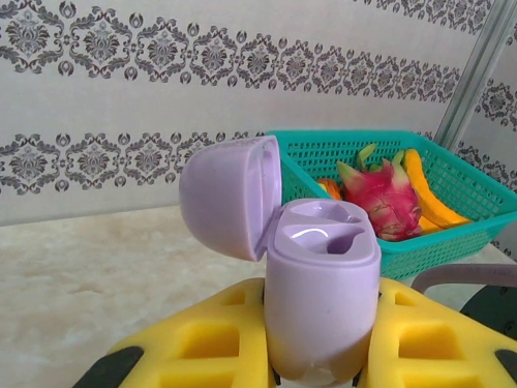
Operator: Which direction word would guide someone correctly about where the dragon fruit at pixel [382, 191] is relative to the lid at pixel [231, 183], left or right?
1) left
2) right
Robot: 2)
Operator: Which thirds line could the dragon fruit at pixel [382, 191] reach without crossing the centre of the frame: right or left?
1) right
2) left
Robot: 1)
